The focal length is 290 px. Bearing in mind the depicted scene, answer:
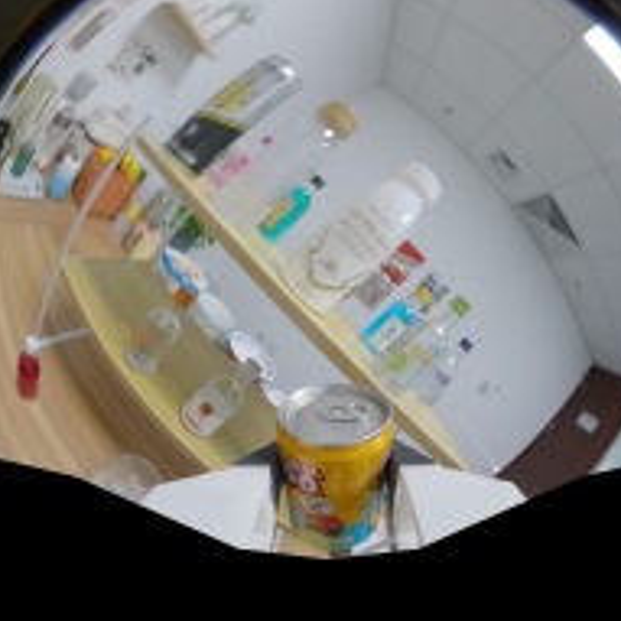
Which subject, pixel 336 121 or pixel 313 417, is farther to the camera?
pixel 336 121

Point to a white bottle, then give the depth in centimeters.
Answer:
(375,222), 19.7 centimeters

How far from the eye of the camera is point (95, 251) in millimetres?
525

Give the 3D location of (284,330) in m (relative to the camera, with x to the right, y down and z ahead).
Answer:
(-0.192, 0.144, 2.083)

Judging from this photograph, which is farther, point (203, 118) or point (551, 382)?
point (551, 382)

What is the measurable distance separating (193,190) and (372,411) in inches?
8.07

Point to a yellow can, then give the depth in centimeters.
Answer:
(336, 466), 9.2 centimeters

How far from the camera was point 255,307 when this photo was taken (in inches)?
82.01

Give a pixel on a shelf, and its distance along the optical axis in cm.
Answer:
(313,320), 19.6 cm

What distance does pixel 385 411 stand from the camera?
103 mm

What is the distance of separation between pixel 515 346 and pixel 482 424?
2.438 ft

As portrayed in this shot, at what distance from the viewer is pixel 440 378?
1.008ft

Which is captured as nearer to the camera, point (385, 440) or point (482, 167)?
point (385, 440)

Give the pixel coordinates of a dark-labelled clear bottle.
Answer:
(232, 108)

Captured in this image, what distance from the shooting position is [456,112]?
4.759 feet

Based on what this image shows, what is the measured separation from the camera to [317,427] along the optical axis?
100mm

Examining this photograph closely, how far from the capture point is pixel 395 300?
78.10 inches

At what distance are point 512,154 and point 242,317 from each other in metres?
2.307

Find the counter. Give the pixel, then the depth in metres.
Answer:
(112, 303), 0.272 metres

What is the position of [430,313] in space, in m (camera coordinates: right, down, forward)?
(0.886, 0.027, 1.972)

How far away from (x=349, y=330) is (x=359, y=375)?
0.398 ft

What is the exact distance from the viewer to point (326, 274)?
0.674 feet
